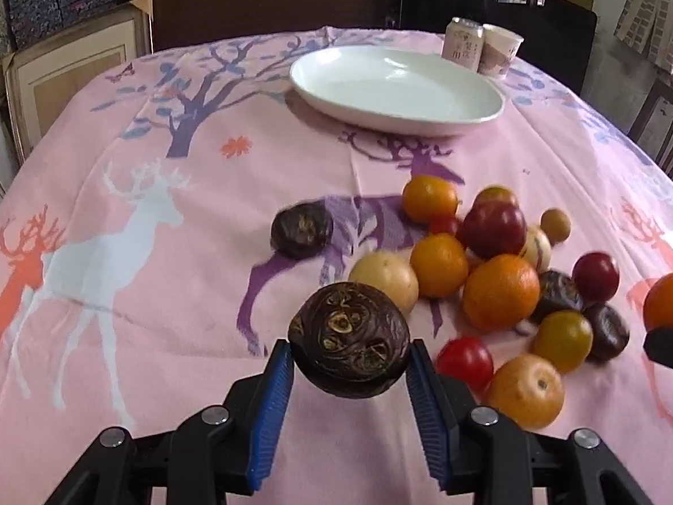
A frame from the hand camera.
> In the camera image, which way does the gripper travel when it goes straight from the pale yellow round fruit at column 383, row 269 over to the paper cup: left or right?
Right
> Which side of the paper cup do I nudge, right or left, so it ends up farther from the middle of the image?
Left
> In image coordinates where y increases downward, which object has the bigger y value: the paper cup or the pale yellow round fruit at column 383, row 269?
The pale yellow round fruit
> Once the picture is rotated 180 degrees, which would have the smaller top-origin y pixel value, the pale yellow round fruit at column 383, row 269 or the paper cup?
The pale yellow round fruit
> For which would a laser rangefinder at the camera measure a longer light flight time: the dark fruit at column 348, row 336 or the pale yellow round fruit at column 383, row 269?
The pale yellow round fruit
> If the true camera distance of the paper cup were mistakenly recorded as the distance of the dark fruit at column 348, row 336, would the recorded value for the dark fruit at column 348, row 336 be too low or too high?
Too high
